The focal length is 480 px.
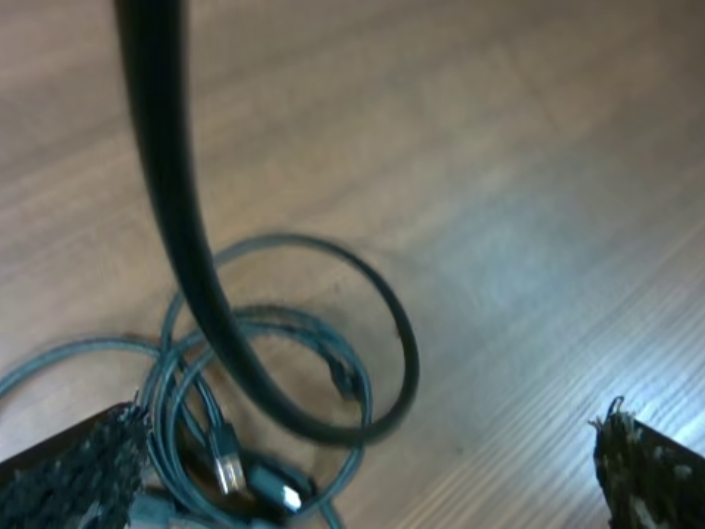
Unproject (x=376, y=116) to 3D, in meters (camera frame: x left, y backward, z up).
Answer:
(-0.018, -0.339, 0.105)

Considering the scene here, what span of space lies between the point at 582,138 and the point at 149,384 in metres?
0.364

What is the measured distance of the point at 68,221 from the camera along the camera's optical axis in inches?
10.75

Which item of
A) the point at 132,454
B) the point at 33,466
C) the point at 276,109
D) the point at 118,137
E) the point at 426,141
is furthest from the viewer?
the point at 426,141

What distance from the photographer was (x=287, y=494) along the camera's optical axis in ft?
0.836

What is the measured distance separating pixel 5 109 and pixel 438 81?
280mm

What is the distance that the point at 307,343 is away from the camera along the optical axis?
28.6 cm

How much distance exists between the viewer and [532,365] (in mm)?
318

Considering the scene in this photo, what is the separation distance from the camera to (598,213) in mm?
365

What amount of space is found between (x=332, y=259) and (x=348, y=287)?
0.067 ft

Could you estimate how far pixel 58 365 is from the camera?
253mm

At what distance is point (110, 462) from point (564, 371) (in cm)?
30.6

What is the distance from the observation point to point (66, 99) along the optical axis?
0.291 metres

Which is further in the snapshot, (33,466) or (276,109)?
(276,109)

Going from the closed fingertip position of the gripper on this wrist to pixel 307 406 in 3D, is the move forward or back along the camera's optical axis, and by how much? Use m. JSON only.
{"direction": "forward", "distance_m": 0.182}

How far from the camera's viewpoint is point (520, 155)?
14.24 inches

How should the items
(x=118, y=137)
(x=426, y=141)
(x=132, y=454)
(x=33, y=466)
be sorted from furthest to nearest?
(x=426, y=141) > (x=118, y=137) > (x=132, y=454) > (x=33, y=466)

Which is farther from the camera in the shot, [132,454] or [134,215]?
[134,215]

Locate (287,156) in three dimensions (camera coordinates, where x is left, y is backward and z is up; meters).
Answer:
(0.042, -0.315, 0.071)

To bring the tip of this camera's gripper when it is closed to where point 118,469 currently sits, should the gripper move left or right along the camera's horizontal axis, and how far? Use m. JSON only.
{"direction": "left", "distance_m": 0.047}

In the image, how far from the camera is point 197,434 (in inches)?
10.17

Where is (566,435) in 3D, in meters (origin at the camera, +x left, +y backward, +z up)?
(-0.144, -0.310, -0.115)

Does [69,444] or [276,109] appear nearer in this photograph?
[69,444]

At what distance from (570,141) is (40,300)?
38.2 cm

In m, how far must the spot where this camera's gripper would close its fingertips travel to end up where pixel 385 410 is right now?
0.200

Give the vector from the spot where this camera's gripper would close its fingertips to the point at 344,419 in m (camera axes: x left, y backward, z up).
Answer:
(0.009, -0.184, -0.057)

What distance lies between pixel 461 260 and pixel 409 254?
3.9 cm
